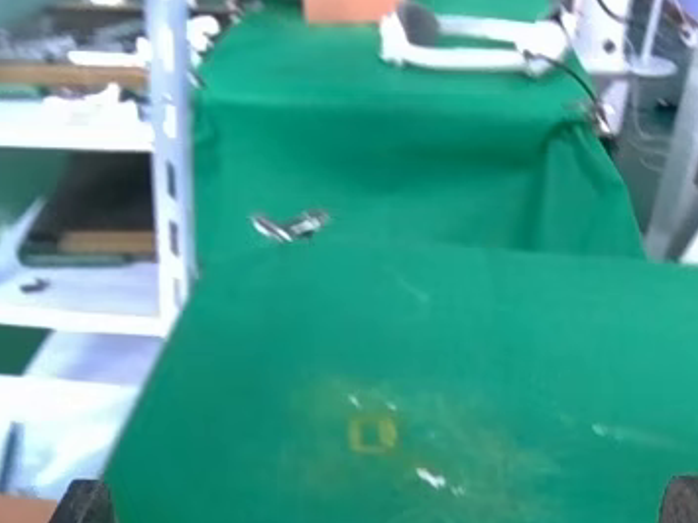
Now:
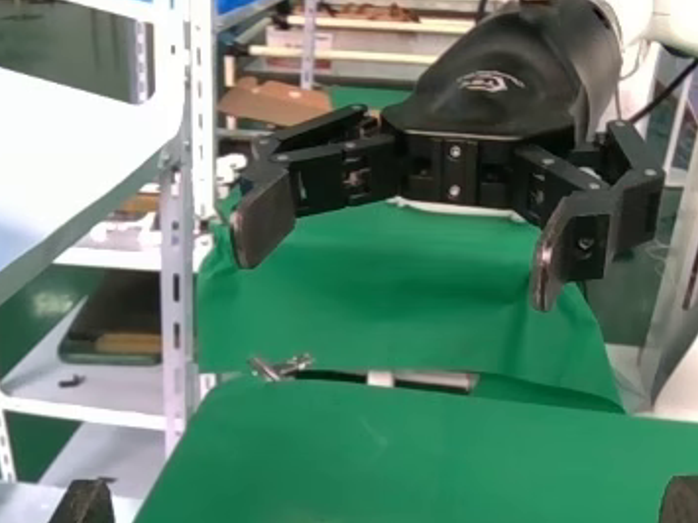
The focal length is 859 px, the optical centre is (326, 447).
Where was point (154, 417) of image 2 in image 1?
[138, 319]
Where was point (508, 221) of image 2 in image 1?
[521, 75]
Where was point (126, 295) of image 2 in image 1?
[89, 191]
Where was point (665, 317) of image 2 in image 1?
[672, 198]
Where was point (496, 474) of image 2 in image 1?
[564, 330]
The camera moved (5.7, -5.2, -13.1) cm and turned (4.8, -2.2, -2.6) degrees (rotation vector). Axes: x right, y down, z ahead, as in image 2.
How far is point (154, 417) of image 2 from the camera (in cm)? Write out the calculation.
In image 1: (138, 319)
Lens distortion: small
Corrected for the turn = (138, 319) rotated by (-4.8, 2.2, 2.6) degrees = (178, 385)
Shift in y = 385 - 417 = -32 px
Pixels from centre = 385 - 447 = -62 px
Depth = (focal length · move down - pixels from centre · move ahead) / shift = (859 · (-5.2) - (-62) · (-13.1)) / (-32) = (-4466.8 - 812.2) / (-32) = -5279 / (-32) = 165.0 cm
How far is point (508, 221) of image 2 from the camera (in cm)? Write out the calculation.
In image 1: (521, 75)
Lens distortion: small
Corrected for the turn = (521, 75) rotated by (-4.8, 2.2, 2.6) degrees = (564, 164)
Shift in y = 164 - 221 = -57 px
Pixels from centre = 164 - 447 = -283 px
Depth = (focal length · move down - pixels from centre · move ahead) / shift = (859 · (-5.2) - (-283) · (-13.1)) / (-57) = (-4466.8 - 3707.3) / (-57) = -8174.1 / (-57) = 143.4 cm
